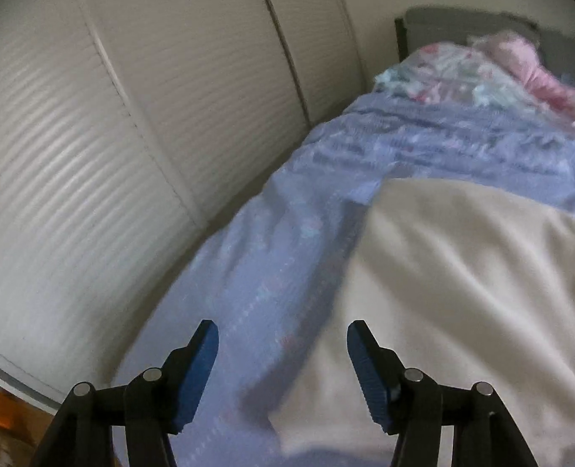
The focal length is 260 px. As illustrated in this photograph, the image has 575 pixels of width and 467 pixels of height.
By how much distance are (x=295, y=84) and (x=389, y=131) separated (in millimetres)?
1020

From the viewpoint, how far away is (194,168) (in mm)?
844

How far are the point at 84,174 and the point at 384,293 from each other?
0.76m

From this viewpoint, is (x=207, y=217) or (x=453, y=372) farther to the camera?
(x=207, y=217)

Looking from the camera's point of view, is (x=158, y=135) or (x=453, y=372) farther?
(x=158, y=135)

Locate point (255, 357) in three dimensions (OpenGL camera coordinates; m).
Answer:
(-0.023, -0.091, -0.174)

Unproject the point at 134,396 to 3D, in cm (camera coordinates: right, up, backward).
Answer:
(-4.5, -4.7, -5.5)

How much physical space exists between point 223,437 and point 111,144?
76.3 centimetres

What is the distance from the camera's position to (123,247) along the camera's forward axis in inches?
26.74

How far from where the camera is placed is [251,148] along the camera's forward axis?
103.3 cm

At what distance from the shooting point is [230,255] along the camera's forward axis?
25.9 cm

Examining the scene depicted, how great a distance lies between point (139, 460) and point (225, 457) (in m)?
0.13

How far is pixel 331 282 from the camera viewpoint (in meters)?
0.20

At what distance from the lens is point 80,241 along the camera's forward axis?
0.56 m

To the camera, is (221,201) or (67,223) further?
(221,201)

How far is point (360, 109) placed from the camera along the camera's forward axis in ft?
1.53

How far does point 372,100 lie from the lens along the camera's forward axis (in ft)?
1.65
